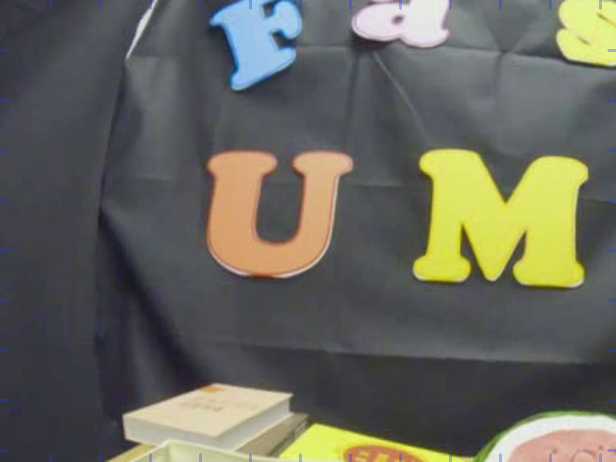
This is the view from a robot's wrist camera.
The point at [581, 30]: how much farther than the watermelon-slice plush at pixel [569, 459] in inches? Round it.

~18 inches

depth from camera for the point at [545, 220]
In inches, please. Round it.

~38 inches

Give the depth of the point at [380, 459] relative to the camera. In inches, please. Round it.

~26 inches

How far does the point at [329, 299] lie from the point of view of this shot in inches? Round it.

~42 inches

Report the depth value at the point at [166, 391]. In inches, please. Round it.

~44 inches

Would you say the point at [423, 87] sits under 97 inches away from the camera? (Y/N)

Y

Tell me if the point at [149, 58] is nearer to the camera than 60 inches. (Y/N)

Y

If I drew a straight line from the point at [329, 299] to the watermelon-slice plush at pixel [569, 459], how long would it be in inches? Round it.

~24 inches

